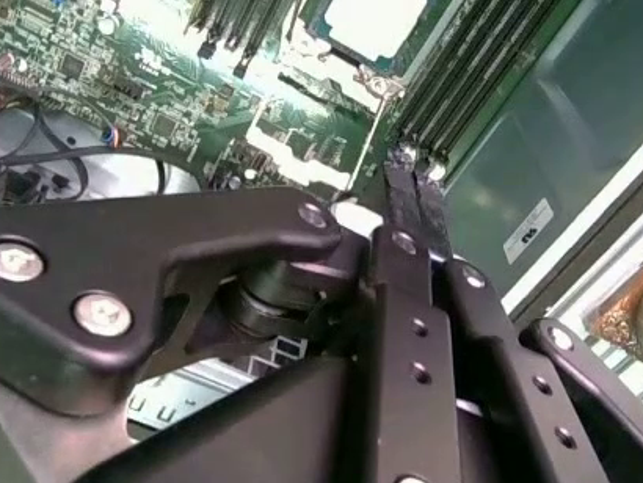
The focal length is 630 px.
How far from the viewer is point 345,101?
357 millimetres

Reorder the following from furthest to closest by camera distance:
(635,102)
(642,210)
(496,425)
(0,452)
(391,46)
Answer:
1. (391,46)
2. (635,102)
3. (642,210)
4. (496,425)
5. (0,452)

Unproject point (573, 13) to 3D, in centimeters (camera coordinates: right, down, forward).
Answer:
(13.2, -12.0, 32.0)

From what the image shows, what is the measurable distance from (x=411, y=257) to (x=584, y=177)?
16.2cm

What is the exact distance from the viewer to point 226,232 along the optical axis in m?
0.097

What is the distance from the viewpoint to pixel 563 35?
323mm

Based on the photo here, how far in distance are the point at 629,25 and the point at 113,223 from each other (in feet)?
0.870

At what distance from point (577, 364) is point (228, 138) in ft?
0.975

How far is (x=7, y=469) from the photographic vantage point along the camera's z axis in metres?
0.067

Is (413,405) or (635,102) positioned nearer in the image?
(413,405)

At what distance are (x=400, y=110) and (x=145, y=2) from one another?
0.150 metres

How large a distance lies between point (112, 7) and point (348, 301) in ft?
0.936

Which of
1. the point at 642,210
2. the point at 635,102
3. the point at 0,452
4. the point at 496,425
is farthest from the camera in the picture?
the point at 635,102

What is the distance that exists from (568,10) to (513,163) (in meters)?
0.089

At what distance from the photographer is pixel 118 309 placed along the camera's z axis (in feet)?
0.241

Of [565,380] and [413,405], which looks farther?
[565,380]

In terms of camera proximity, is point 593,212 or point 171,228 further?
point 593,212

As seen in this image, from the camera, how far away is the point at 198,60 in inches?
13.74

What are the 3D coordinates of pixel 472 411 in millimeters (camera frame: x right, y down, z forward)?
(23, 26, 92)

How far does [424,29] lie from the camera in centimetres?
33.0

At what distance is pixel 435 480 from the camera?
0.214 feet

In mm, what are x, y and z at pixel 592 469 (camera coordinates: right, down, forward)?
(35, 29, 78)

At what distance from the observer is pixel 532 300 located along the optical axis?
24.0 cm
